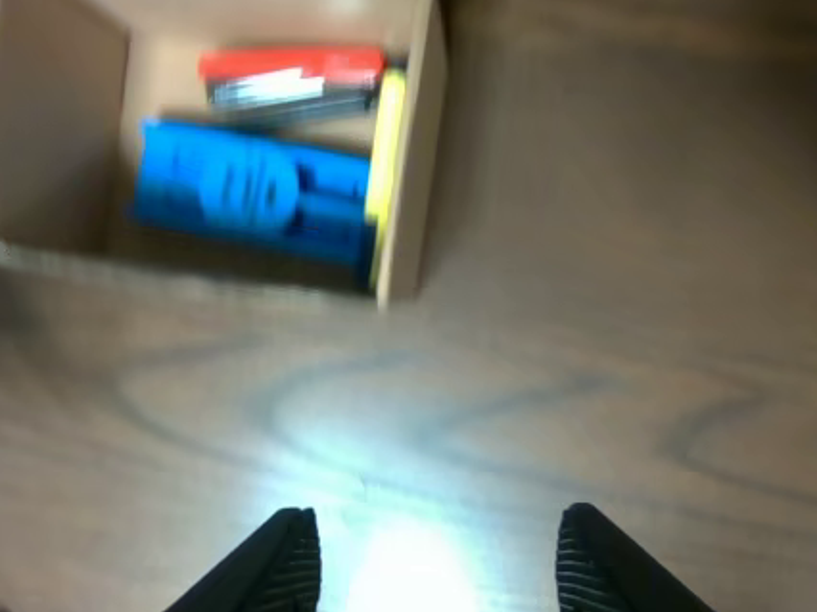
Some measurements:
(1) Project the fingertip-to-blue clip at [269, 192] vector onto the approach axis: how long is it?
Solution: 10.0 in.
(2) Based on this wrist cam shot, is the blue clip at [269, 192] left of where the TCP is now? Return a boolean.
Solution: True
